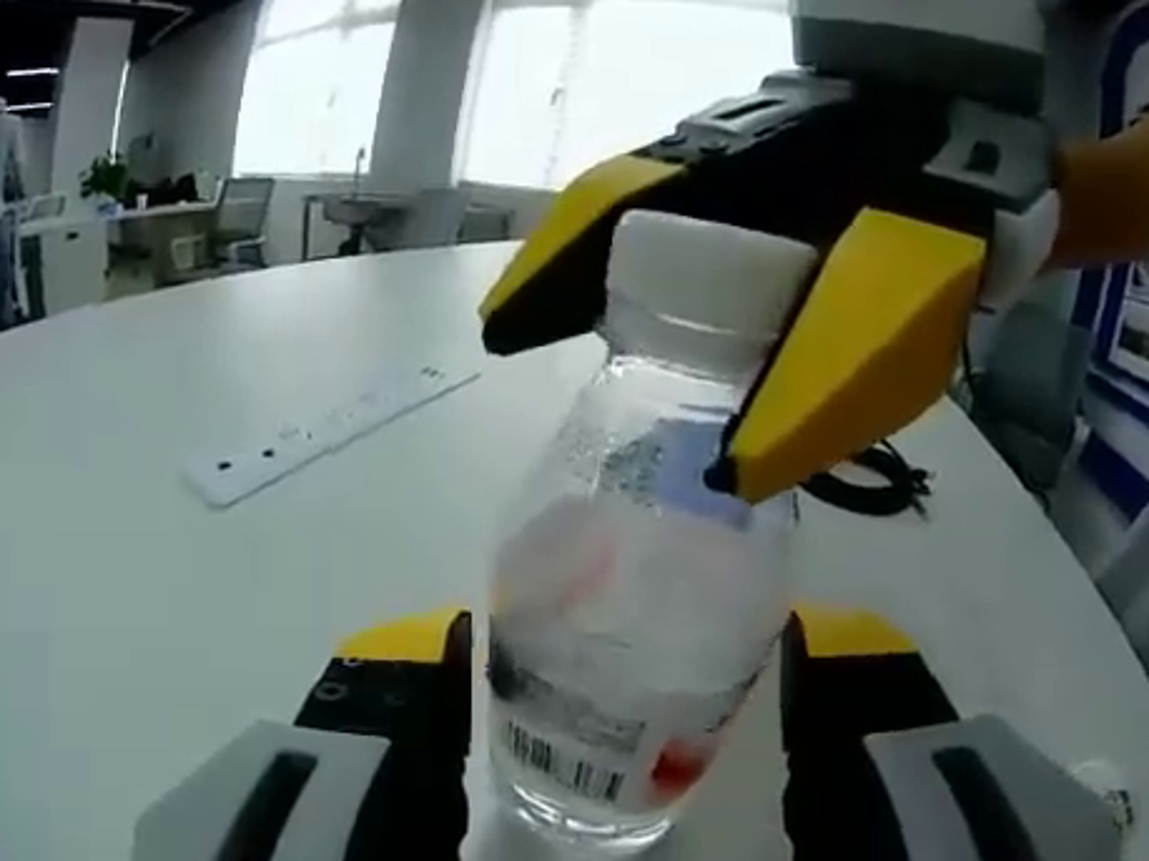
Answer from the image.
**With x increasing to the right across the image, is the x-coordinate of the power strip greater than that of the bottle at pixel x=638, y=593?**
no

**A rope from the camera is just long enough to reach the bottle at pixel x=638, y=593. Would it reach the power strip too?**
no

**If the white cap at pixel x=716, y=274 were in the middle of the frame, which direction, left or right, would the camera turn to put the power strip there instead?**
left

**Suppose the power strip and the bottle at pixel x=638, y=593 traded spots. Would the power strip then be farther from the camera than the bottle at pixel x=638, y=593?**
no

